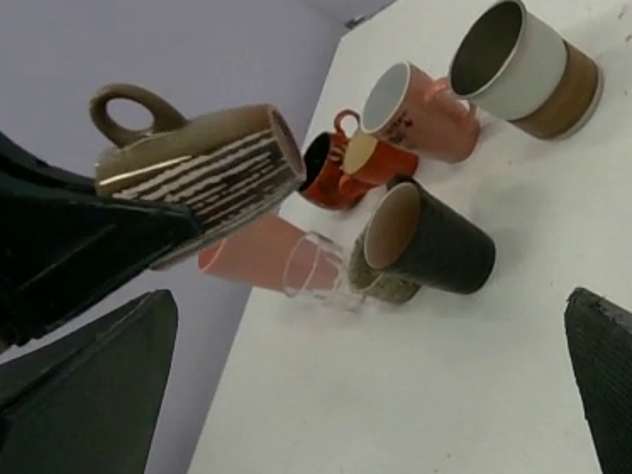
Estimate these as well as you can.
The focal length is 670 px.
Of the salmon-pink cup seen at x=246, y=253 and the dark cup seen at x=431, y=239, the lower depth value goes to the dark cup.
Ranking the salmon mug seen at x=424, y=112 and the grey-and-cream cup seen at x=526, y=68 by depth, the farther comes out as the salmon mug.
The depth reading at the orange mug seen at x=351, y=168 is 627 millimetres.
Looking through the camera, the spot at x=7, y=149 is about 315 millimetres away.
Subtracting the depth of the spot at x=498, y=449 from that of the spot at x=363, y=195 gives 299 millimetres.
